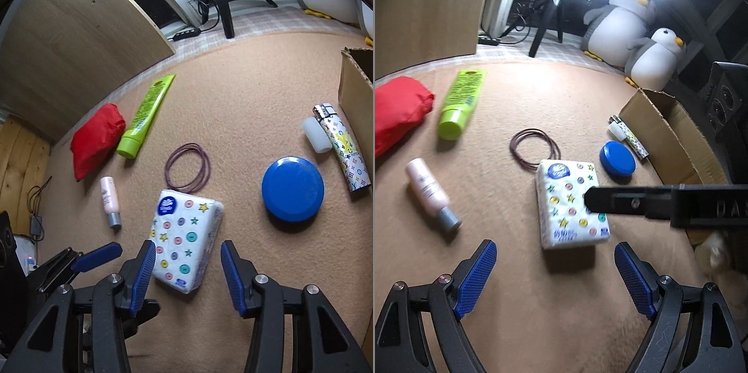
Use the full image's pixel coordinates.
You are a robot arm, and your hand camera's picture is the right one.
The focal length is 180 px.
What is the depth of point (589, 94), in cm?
27.9
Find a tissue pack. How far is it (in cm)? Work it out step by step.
Location: (570, 204)
Opposite edges: (568, 160), (576, 247)
Size in the image = √((576 - 568)² + (247 - 160)²) = 87 px
True size ≈ 7.6 cm
Depth = focal length · true size / size in the image = 180 · 7.6 / 87 = 15.7 cm
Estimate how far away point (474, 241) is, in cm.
13.3
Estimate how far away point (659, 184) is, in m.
0.242
